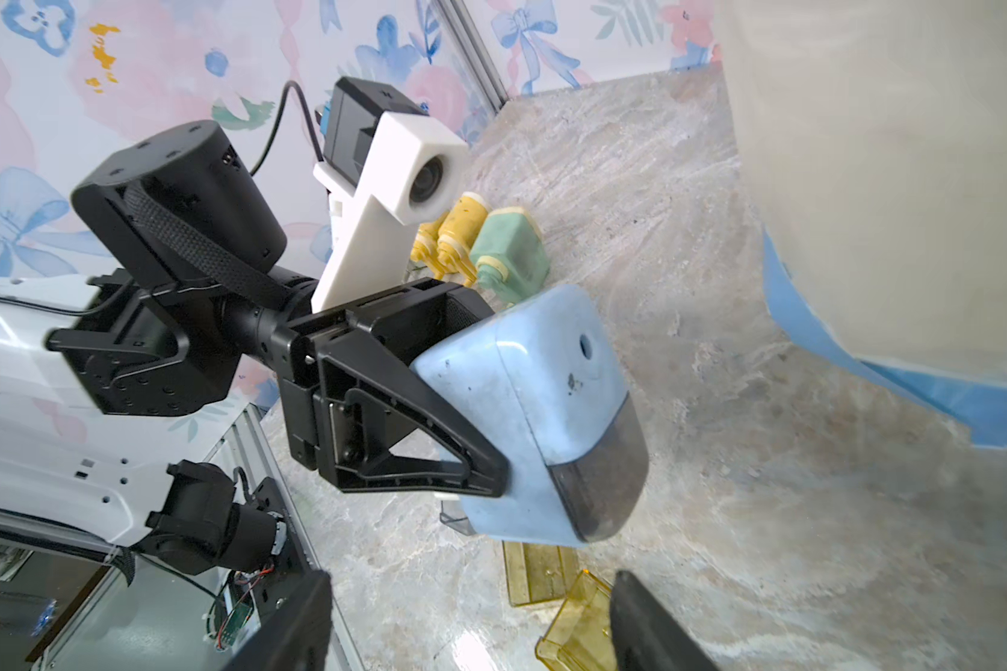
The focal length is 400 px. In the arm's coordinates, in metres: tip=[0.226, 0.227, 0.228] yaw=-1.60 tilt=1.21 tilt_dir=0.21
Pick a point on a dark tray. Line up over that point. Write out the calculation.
Dark tray: pixel (602, 476)
Going straight down, the gripper lands at: (671, 667)
Gap right in the image ≈ 0.024 m, after correcting for the viewing angle (in raw pixels, the point is left of the landing spot)
Gap up in the image ≈ 0.038 m
Image right, in the arm's axes = (cos(yaw), sin(yaw)) = (cos(-1.60), sin(-1.60)) = (-0.029, -1.000)
Image up, in the arm's axes = (-sin(yaw), cos(yaw)) = (1.000, -0.029)
Move = gap right * image right + gap up * image up = 0.024 * (-0.029, -1.000) + 0.038 * (1.000, -0.029) = (0.037, -0.025) m
Target = tip + move = (0.226, 0.227) + (0.037, -0.025) = (0.263, 0.202) m
Length of the move = sqrt(0.037^2 + (-0.025)^2) = 0.045 m
Lined up to begin with (within 0.02 m)? 0.045 >= 0.02, so no
